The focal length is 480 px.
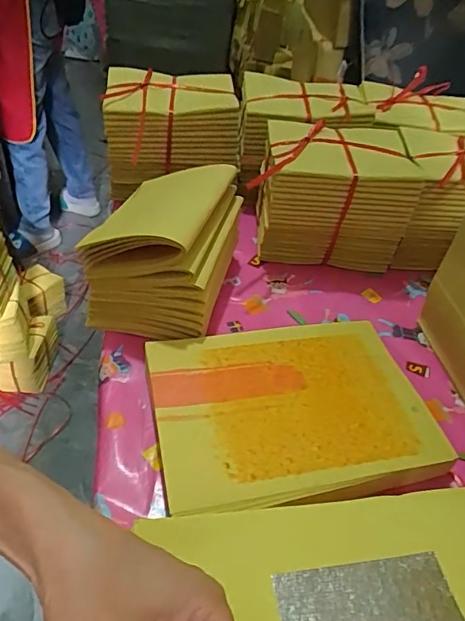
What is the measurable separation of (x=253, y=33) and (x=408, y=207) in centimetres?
168.2

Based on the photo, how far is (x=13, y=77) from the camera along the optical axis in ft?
4.64

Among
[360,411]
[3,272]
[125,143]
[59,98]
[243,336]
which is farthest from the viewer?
[59,98]

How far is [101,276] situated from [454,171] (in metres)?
0.40

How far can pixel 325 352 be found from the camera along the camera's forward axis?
0.46 m

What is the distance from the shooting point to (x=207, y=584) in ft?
0.75

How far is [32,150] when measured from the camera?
1471mm

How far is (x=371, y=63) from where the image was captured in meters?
1.18

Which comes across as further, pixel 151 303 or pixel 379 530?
pixel 151 303

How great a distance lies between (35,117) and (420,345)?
1403 mm

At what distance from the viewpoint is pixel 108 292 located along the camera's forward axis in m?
0.45

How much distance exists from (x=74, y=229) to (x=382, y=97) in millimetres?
1399

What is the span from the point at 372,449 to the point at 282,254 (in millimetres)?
261

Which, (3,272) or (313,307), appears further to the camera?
(3,272)

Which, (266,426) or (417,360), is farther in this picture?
(417,360)

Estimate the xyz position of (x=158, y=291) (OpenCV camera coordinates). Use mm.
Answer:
(-68, -17, 441)

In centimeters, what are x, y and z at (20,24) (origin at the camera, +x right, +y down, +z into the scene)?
(-61.4, -82.8, 138.7)

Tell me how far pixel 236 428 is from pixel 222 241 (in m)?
0.19

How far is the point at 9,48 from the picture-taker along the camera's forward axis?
1392 mm

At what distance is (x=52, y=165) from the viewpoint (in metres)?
1.80

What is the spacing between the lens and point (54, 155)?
1.76m

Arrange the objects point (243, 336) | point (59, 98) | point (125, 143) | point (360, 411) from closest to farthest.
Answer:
point (360, 411) → point (243, 336) → point (125, 143) → point (59, 98)

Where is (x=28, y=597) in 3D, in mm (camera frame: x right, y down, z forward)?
(-185, 261, 437)
